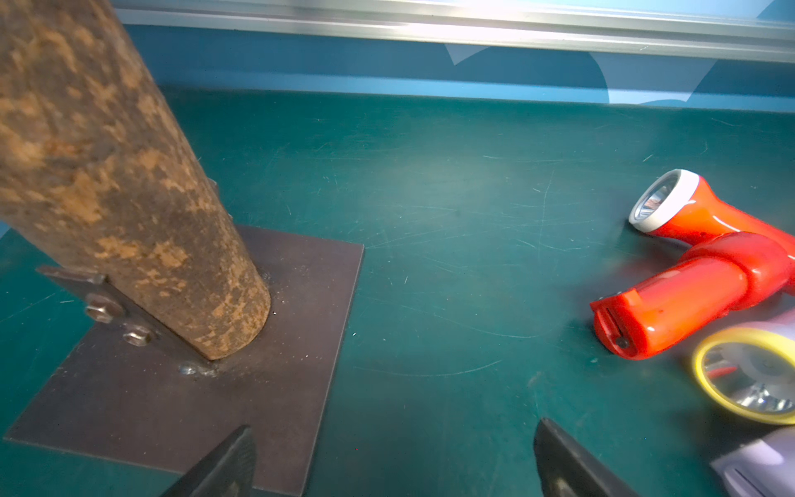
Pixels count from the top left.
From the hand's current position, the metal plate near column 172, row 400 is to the left.
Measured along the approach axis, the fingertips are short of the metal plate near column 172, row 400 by 3.4 centimetres.
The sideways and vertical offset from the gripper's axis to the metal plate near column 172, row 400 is 11.2 centimetres left and 3.4 centimetres down.
